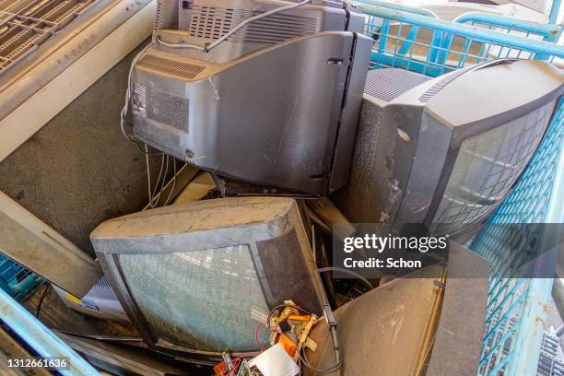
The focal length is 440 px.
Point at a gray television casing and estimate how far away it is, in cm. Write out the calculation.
Position in the image: (216, 232)
Opposite edges: (96, 252), (311, 252)
Apparent size = 311 - 96 = 215 px
Physical size ≈ 51.2 cm
Distance from the camera = focal length × physical size / apparent size = 440 × 51.2 / 215 = 104.8 cm
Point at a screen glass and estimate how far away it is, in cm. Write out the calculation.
Position in the image: (198, 297)
Opposite edges: (123, 273), (266, 311)
Apparent size = √((266 - 123)² + (311 - 273)²) = 148 px
Physical size ≈ 39.4 cm
Distance from the camera = focal length × physical size / apparent size = 440 × 39.4 / 148 = 117.1 cm
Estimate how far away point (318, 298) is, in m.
1.075
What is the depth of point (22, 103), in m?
1.205
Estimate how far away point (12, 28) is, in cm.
137.1
